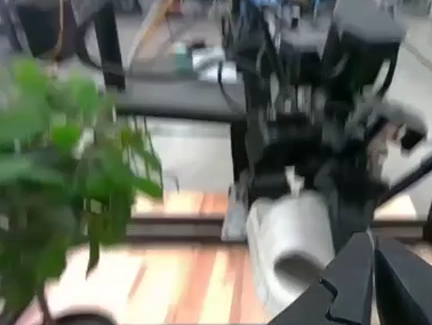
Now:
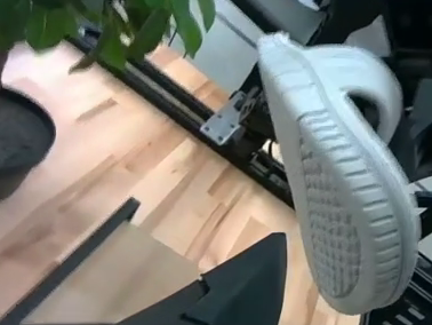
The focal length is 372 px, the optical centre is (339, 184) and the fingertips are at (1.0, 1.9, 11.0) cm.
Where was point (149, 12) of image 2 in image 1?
[108, 196]
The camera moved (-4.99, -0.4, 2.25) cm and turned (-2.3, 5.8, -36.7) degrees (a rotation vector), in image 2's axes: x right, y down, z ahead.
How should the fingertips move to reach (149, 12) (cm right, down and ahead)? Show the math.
In image 1: (108, 196)
Lens distortion: small
Corrected for the turn = (108, 196) rotated by (2.3, -5.8, 36.7) degrees = (100, 19)
Shift in x = 100 - 149 = -49 px
Pixels from centre = 100 - 339 = -239 px
Depth = (focal length * move right - pixels from centre * move ahead) / shift = (372 * (-4.99) - (-239) * 2.25) / (-49) = (-1856.28 - (-537.75)) / (-49) = -1318.53 / (-49) = 26.9 cm
Right of the camera: about -13.9 cm
Down from the camera: about -12.6 cm
Offset = (right, down, depth) - fingertips = (-13.9, -12.6, 26.9) - (1.0, 1.9, 11.0) = (-14.9, -14.5, 15.9) cm
Is that point where the fingertips would close? no
